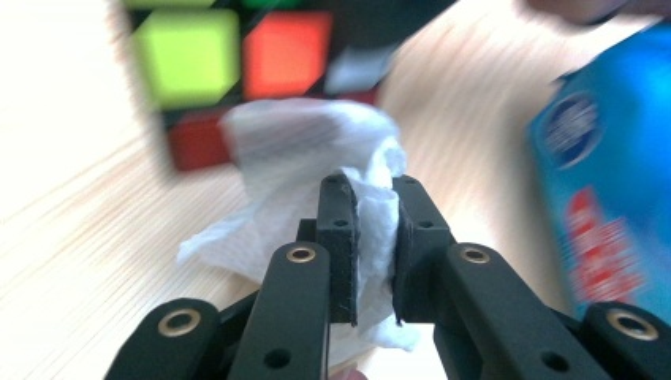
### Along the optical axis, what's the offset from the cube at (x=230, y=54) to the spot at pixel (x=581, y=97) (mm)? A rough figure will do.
87 millimetres.

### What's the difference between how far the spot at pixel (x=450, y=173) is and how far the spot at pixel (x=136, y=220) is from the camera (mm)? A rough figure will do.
33 millimetres.

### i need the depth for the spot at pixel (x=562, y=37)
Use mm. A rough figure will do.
261 millimetres.

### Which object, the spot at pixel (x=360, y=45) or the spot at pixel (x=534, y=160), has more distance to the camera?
The spot at pixel (x=534, y=160).

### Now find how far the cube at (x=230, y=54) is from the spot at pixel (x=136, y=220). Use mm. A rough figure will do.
108 millimetres.

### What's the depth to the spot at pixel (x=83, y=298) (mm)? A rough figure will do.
124 millimetres.

